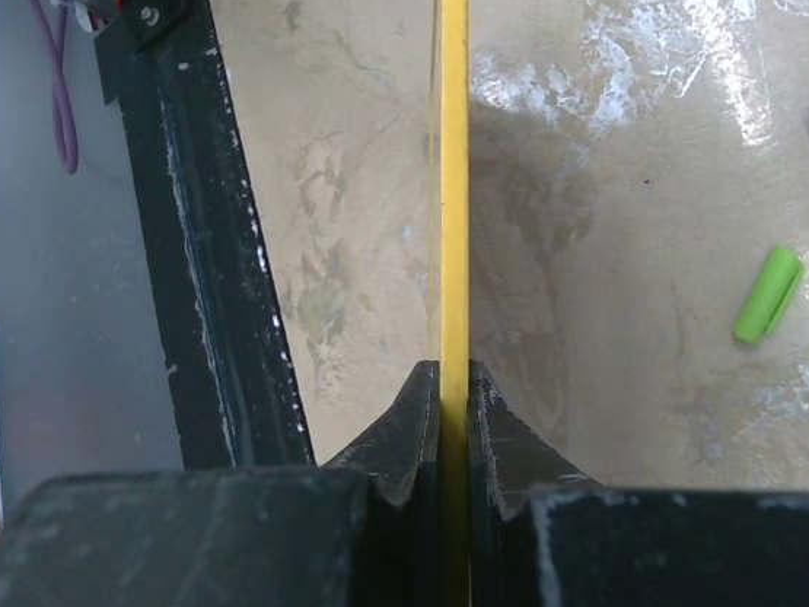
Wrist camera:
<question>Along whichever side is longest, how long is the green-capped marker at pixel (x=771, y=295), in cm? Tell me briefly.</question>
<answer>Lengthwise, the green-capped marker at pixel (x=771, y=295) comes in at around 4.1 cm.</answer>
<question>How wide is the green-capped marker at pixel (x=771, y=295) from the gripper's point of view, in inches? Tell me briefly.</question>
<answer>The green-capped marker at pixel (x=771, y=295) has a width of 0.6 in.</answer>
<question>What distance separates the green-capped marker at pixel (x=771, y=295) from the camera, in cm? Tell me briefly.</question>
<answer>The green-capped marker at pixel (x=771, y=295) is at a depth of 23.9 cm.</answer>
